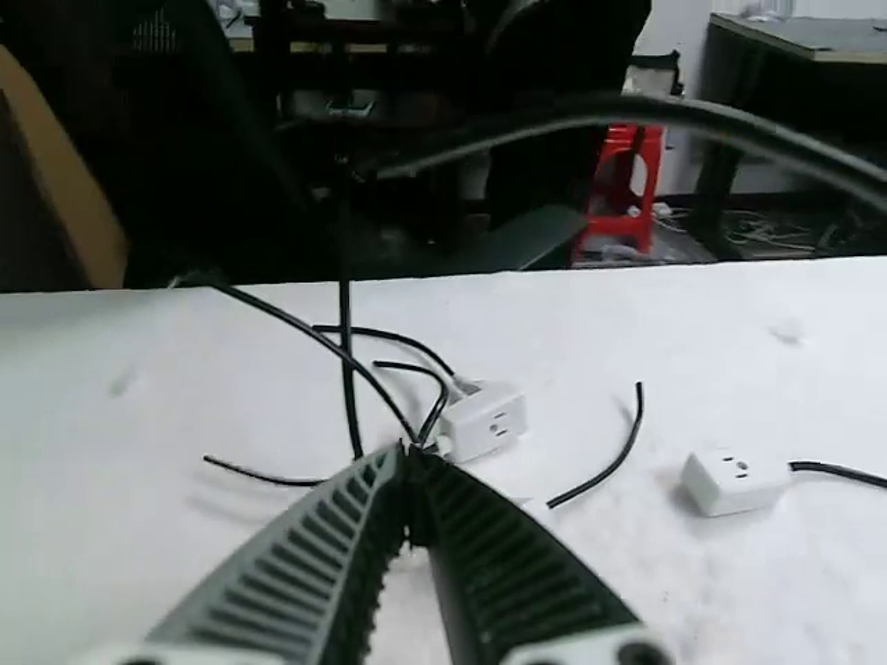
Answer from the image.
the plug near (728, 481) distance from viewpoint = 32.0cm
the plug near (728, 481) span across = 3.2cm
